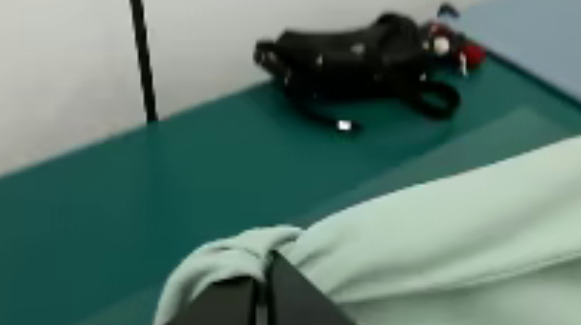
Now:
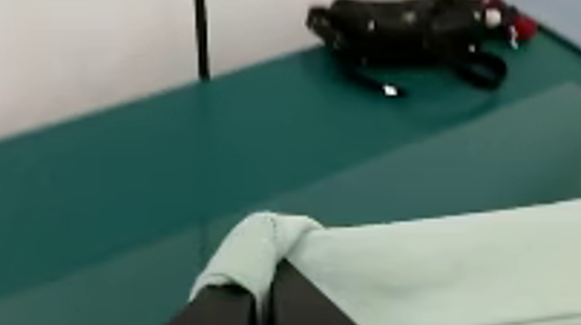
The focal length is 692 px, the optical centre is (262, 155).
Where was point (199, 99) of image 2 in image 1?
[149, 143]
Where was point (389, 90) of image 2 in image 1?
[343, 125]
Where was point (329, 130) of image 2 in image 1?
[283, 171]
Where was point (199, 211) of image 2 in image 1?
[152, 266]
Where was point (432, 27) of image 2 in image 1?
[382, 58]
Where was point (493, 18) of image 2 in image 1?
[441, 46]
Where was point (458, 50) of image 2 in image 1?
[409, 80]
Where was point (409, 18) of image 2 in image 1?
[359, 50]
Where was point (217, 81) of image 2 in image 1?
[166, 123]
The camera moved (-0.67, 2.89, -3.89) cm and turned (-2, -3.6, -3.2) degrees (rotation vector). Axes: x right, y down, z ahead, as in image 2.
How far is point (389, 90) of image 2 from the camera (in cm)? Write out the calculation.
In image 1: (343, 125)
Lens distortion: small
Without the rotation = (343, 125) rotated by (2, 3.6, 3.2) degrees = (390, 106)
Parallax in y = 106 − 90 = 16 px
Pixels from centre = 106 − 155 = -49 px
Depth = (focal length × move down − pixels from centre × move ahead) / parallax = (692 × 2.89 − (-49) × (-3.89)) / 16 = (1999.88 − 190.61) / 16 = 1809.27 / 16 = 113.1 cm
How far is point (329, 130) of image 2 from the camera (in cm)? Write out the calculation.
In image 1: (283, 171)
Lens distortion: small
Without the rotation = (283, 171) rotated by (2, 3.6, 3.2) degrees = (326, 149)
Parallax in y = 149 − 130 = 19 px
Pixels from centre = 149 − 155 = -6 px
Depth = (focal length × move down − pixels from centre × move ahead) / parallax = (692 × 2.89 − (-6) × (-3.89)) / 19 = (1999.88 − 23.34) / 19 = 1976.54 / 19 = 104.0 cm
